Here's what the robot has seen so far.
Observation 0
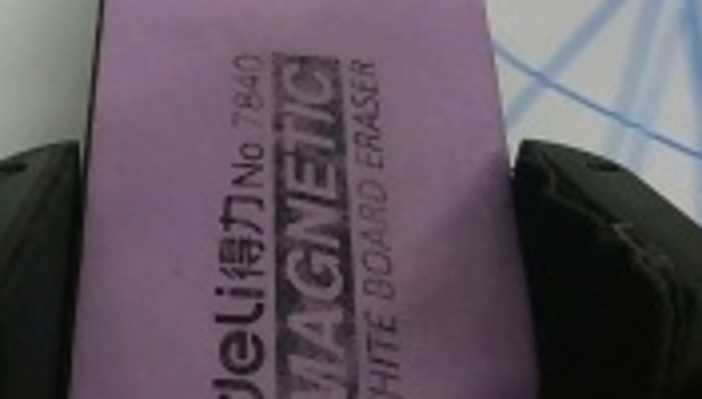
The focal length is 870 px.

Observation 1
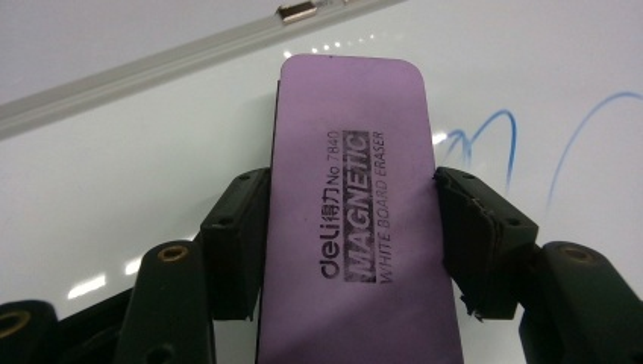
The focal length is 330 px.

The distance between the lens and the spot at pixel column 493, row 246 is 2.6in.
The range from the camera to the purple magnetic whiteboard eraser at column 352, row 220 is 3.3in.
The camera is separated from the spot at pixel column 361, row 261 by 3.2in.
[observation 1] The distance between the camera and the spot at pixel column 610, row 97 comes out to 5.9in.
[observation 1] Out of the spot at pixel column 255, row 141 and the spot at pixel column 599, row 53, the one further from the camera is the spot at pixel column 599, row 53.
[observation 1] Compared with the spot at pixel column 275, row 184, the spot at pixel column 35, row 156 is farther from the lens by 1.8in.
